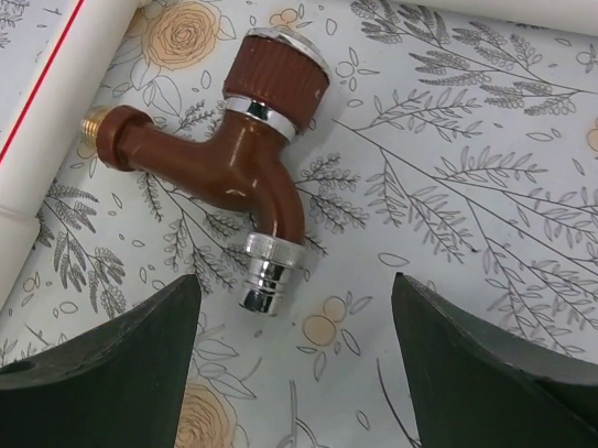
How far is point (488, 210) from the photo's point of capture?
16.5cm

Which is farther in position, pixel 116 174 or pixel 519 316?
pixel 116 174

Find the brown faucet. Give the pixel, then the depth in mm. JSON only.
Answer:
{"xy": [248, 152], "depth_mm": 161}

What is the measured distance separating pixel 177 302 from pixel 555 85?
16.7cm

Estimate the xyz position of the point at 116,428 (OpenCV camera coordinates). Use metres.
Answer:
(-0.035, 0.039, 0.081)

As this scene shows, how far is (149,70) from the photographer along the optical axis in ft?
0.691

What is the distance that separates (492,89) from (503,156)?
3.0cm

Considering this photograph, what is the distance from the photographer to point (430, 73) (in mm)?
185

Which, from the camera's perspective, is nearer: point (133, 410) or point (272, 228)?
point (133, 410)

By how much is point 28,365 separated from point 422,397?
0.307 feet

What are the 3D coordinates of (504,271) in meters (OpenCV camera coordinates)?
(0.076, 0.017, 0.158)

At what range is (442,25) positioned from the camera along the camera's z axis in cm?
19.0

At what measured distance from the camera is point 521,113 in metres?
0.173

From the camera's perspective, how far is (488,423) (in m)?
0.076

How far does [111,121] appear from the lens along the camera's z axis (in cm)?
17.4

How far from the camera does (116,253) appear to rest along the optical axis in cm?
18.6

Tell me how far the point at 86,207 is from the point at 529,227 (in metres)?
0.186

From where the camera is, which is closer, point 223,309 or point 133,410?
point 133,410
